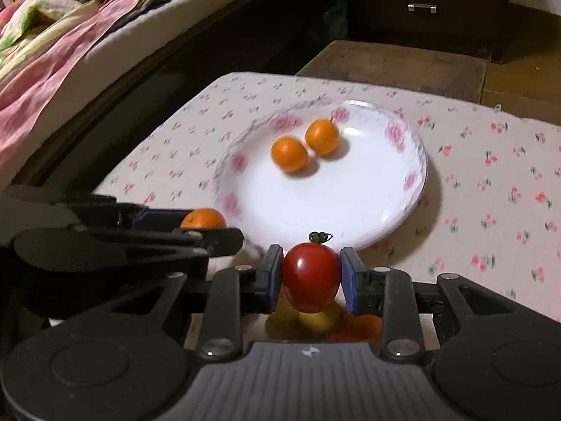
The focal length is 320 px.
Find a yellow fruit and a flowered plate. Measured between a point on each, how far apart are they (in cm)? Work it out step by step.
Yellow fruit: pixel (322, 137), depth ≈ 29.5 cm
Flowered plate: pixel (355, 194), depth ≈ 27.3 cm
Gap across the image ≈ 6.0 cm
Depth gap = 29.5 - 27.3 = 2.2 cm
Total distance = sqrt(gap across the image^2 + depth gap^2) = sqrt(6.0^2 + 2.2^2) = 6.4 cm
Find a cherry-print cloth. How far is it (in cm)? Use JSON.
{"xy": [524, 208], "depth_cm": 22.9}
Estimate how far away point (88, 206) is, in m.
0.154
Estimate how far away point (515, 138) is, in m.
0.277
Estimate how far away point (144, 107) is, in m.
0.439
